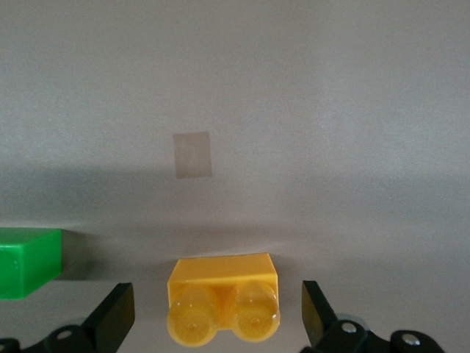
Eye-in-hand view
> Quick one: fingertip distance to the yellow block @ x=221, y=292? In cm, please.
0.6 centimeters
